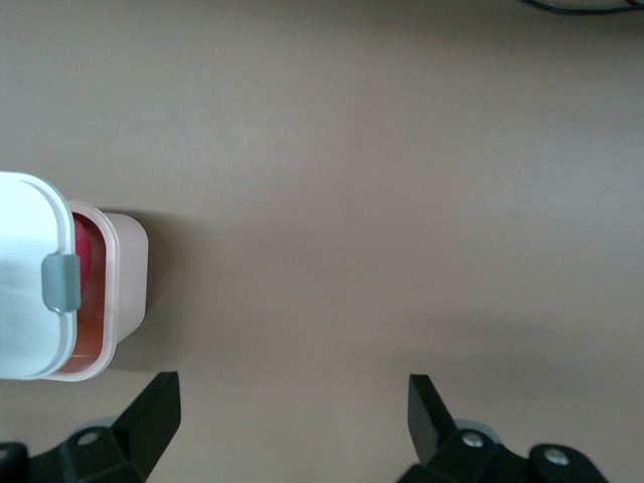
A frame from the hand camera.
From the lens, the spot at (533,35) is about 22.6 inches away.
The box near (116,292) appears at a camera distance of 19.4 inches.
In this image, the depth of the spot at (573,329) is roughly 24.0 inches.
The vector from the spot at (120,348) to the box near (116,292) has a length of 8.1 inches.
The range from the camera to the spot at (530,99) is 22.9 inches.
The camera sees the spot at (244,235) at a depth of 24.4 inches.
